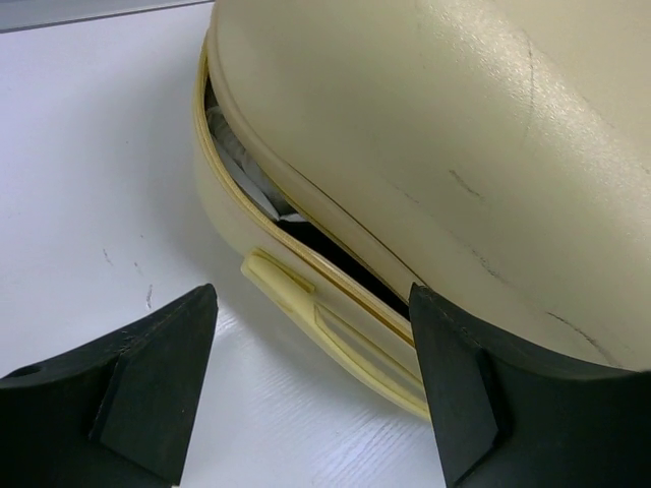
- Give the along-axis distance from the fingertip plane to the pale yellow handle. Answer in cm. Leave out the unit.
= 5.0
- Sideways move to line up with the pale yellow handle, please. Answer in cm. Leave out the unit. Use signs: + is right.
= -1.5
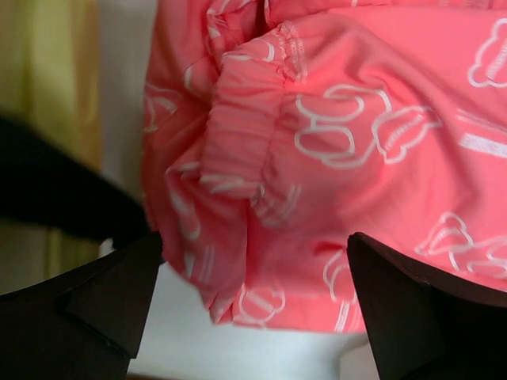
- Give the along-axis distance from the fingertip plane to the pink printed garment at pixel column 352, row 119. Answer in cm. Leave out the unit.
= 3.1
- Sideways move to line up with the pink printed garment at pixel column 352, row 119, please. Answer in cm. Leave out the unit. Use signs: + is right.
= 4.4
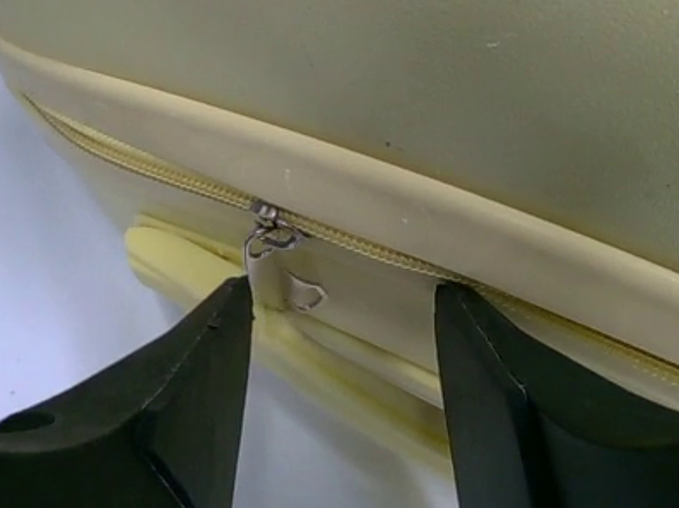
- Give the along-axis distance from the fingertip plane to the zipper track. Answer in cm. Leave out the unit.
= 4.7
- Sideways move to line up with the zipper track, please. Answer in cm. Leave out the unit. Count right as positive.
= -6.4
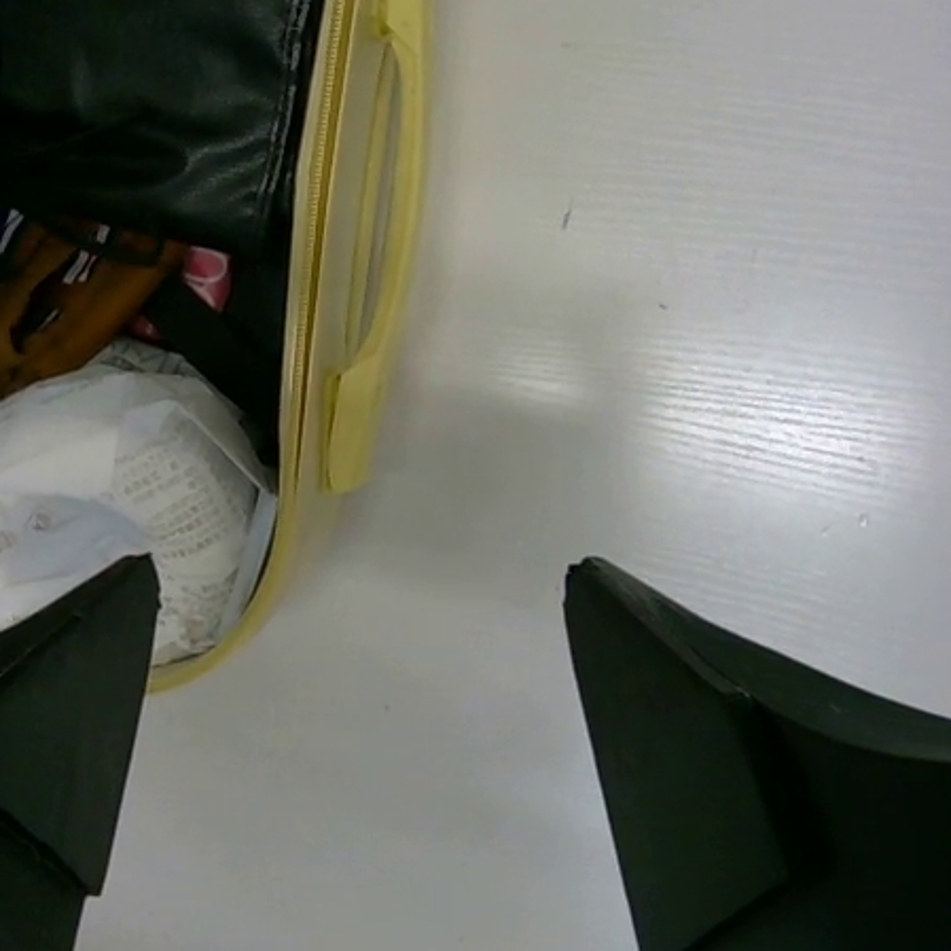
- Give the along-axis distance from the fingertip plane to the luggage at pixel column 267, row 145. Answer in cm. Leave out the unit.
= 20.1
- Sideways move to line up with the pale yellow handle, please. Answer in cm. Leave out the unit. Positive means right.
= 1.5
